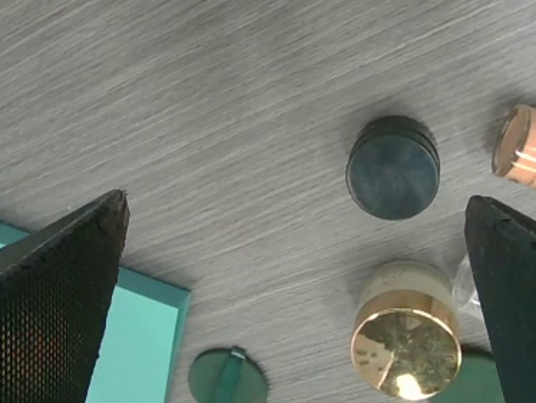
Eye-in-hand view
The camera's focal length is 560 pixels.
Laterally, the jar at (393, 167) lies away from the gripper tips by 42 millimeters right.
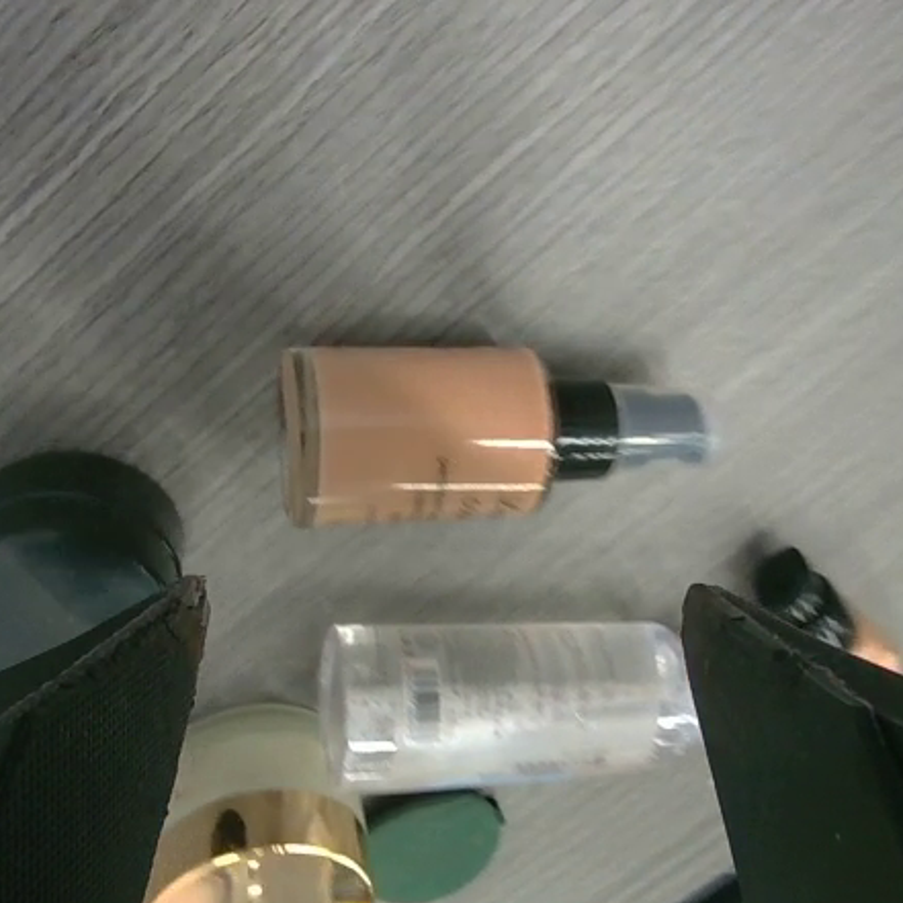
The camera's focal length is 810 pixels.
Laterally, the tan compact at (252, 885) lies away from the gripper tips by 48 millimeters left.
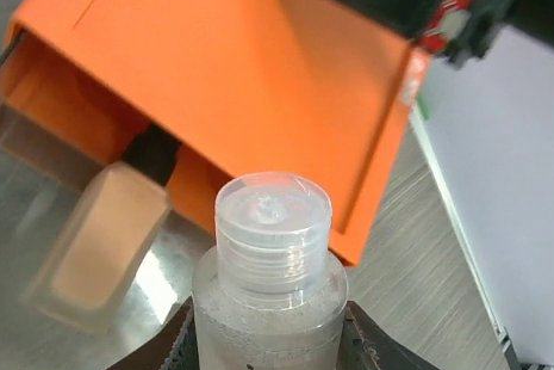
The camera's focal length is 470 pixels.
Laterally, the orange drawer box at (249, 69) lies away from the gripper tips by 11 millimeters left.
